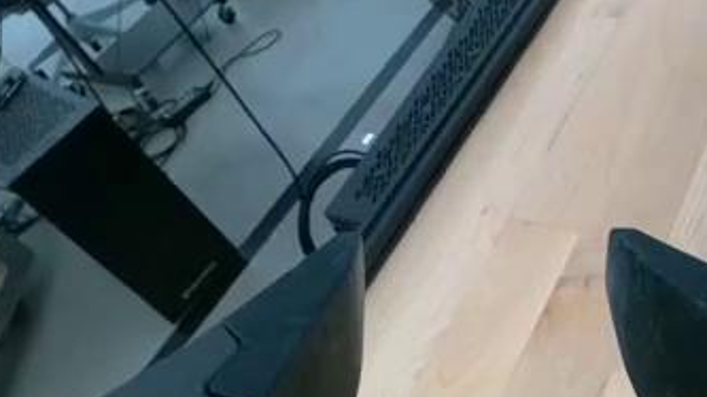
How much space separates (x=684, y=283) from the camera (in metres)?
0.082

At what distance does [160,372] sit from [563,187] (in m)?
0.373

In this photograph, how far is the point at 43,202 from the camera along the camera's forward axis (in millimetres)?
1544

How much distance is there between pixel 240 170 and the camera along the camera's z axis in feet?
7.158

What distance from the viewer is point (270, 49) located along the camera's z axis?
8.566ft

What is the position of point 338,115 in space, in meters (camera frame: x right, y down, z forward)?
(-0.042, -0.259, 2.135)

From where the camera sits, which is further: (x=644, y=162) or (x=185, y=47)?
(x=185, y=47)

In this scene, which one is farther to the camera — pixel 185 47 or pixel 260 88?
pixel 185 47

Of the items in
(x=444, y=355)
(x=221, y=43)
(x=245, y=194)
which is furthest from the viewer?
(x=221, y=43)

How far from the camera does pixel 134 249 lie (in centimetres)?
170.6

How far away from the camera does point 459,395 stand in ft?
1.173

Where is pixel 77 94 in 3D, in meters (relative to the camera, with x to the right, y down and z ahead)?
(-0.637, -0.245, 1.644)

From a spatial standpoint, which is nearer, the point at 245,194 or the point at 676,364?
the point at 676,364

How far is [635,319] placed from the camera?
0.307ft

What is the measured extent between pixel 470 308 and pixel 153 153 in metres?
2.258

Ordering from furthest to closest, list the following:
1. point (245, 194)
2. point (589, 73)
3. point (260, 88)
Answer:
point (260, 88) → point (245, 194) → point (589, 73)

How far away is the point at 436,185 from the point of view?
0.462 m

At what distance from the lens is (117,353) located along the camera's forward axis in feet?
6.184

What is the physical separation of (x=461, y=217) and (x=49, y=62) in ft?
9.858

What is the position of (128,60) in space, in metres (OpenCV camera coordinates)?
(-0.920, -0.573, 2.881)

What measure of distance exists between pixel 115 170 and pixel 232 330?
1.639 m

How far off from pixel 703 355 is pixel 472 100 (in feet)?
1.369

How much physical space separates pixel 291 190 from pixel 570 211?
1630mm
